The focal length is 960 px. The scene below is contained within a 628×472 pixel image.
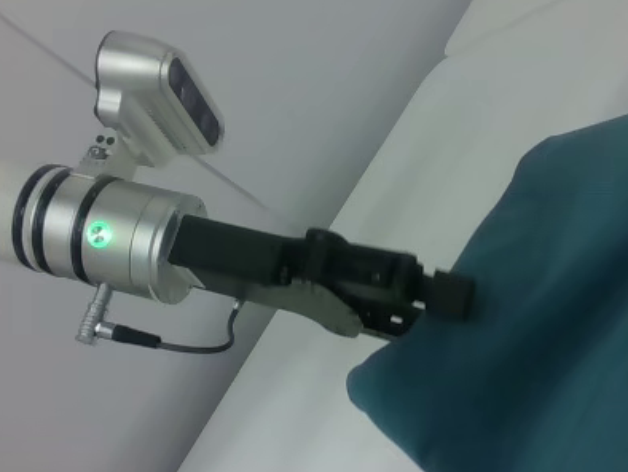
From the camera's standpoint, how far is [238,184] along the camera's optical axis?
0.935 meters

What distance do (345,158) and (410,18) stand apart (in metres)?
0.159

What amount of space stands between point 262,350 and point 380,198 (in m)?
0.170

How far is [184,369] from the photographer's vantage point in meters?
0.900

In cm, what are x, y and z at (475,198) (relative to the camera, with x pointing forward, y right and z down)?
(64.1, 10.7, -2.5)

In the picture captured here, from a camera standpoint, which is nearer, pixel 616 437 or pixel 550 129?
pixel 616 437

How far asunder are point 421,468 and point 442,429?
0.89 inches

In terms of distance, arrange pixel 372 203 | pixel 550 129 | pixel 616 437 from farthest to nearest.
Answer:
pixel 372 203 → pixel 550 129 → pixel 616 437

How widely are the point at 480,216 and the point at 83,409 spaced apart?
430 mm

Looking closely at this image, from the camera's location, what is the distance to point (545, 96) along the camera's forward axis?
648 millimetres

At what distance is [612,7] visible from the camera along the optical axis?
64.5 cm

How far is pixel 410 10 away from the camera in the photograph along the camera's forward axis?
0.987 meters

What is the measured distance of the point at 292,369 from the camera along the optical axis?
746mm

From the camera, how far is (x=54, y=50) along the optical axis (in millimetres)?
883

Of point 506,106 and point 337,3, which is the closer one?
point 506,106

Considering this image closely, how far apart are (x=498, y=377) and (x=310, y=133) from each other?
21.28 inches

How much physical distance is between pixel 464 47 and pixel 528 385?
1.673 ft

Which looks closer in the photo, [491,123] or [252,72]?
[491,123]

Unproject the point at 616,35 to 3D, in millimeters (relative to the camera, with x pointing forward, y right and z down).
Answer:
(611, 189, -125)

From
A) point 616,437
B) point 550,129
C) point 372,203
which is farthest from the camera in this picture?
point 372,203

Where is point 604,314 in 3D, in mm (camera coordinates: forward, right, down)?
(420, 126, 34)

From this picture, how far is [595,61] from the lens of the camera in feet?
2.013

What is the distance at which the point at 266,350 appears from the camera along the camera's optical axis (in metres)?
0.840
